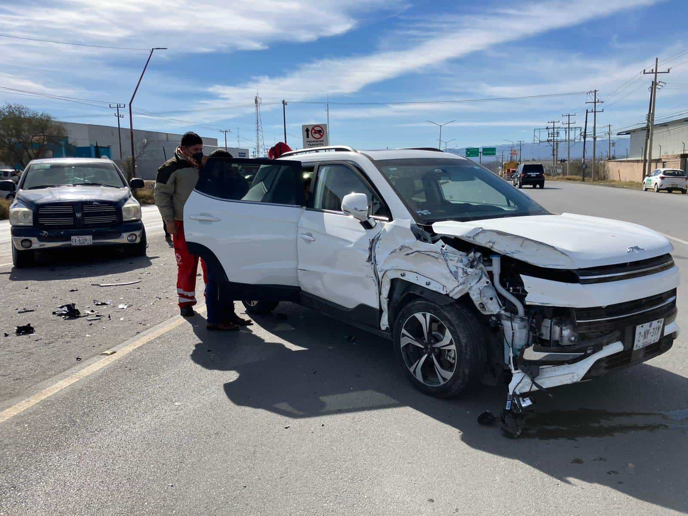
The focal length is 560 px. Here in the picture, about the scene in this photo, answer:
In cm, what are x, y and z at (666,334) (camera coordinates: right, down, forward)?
(220, 52, 385)

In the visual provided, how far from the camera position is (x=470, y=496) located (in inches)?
114

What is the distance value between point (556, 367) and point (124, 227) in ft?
29.2

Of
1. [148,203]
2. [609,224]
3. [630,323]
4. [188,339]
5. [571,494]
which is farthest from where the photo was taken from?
[148,203]

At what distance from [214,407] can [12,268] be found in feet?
25.3

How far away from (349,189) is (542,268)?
78.8 inches

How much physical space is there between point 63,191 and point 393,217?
27.9ft

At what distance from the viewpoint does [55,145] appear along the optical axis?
2245 inches

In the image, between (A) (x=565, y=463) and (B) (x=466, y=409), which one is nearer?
(A) (x=565, y=463)

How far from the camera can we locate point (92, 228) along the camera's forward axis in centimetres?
1013

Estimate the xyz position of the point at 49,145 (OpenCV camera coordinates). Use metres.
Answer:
(-29.46, -11.24, 56.41)

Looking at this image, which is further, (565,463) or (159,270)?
(159,270)

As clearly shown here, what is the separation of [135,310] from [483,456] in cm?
504

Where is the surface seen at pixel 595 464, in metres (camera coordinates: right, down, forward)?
(1.41, 1.16, 3.18)

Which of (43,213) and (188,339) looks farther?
(43,213)

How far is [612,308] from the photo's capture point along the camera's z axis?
11.4 feet

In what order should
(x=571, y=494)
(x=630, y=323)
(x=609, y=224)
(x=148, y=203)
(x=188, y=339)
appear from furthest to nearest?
(x=148, y=203) > (x=188, y=339) > (x=609, y=224) > (x=630, y=323) > (x=571, y=494)

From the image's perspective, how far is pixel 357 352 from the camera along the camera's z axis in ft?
17.1

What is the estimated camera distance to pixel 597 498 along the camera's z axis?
9.39 feet

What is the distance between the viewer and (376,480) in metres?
3.07

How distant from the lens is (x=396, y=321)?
4.27 m

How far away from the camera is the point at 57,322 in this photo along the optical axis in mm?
6434

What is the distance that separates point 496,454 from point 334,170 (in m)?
2.89
